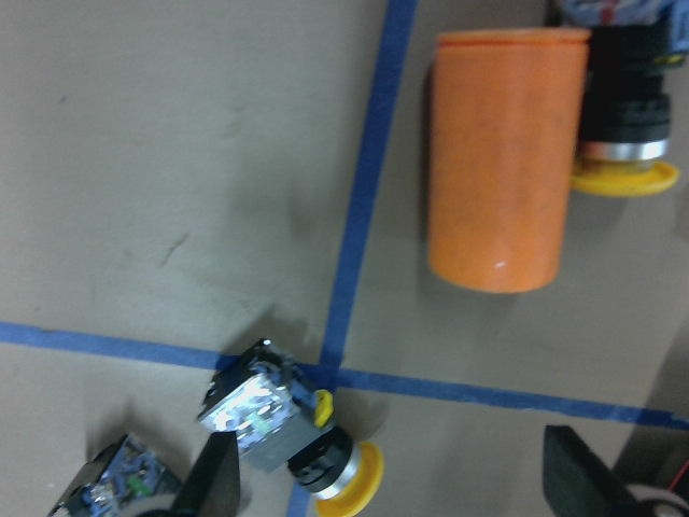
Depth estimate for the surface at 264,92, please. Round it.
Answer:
18cm from the camera.
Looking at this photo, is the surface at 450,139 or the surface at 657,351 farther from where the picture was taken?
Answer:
The farther one is the surface at 657,351.
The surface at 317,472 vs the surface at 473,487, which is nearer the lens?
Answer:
The surface at 317,472 is closer to the camera.
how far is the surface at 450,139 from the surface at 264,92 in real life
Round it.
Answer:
It comes to 7cm.
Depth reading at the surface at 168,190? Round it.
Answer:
Approximately 19cm.
